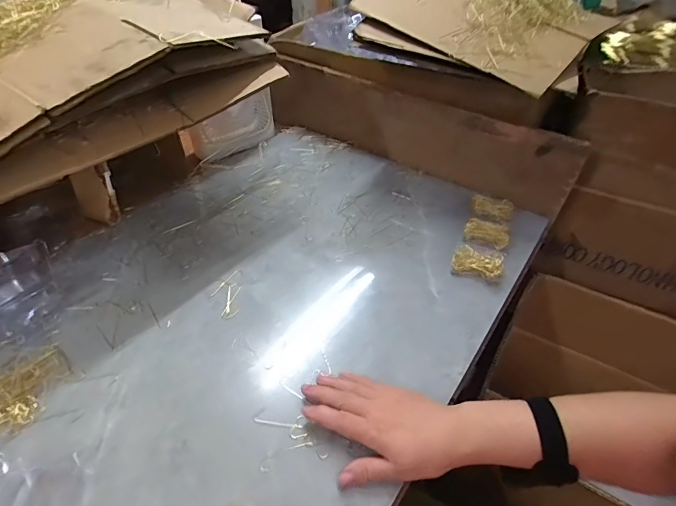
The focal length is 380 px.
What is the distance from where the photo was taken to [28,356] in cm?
46.0

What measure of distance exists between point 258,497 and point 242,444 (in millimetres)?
52

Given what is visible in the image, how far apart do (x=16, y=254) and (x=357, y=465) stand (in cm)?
56.2

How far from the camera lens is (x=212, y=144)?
849mm

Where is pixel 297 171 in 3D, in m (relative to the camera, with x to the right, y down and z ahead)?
(-0.085, -0.170, 0.803)

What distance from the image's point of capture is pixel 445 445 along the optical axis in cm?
36.2

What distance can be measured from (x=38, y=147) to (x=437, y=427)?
0.533 m

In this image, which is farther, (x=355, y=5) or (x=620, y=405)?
(x=355, y=5)

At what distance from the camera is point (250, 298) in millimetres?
539

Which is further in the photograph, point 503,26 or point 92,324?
point 503,26

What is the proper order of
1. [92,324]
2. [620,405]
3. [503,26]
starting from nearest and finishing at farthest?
[620,405] < [92,324] < [503,26]

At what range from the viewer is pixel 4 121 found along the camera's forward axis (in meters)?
0.393

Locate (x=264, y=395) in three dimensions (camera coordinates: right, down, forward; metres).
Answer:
(-0.083, 0.160, 0.432)

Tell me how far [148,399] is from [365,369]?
0.246 meters

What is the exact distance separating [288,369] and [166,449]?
0.147 meters

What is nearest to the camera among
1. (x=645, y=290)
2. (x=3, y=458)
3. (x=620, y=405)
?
(x=620, y=405)

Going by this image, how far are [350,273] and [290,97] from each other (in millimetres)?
560

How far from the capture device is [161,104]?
526 millimetres

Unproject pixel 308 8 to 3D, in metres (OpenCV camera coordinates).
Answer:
(-0.126, -1.059, 1.662)

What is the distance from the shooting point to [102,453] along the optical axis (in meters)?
0.389

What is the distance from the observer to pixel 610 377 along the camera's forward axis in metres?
0.733

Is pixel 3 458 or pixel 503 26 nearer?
pixel 3 458

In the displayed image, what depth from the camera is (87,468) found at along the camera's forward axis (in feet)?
1.247
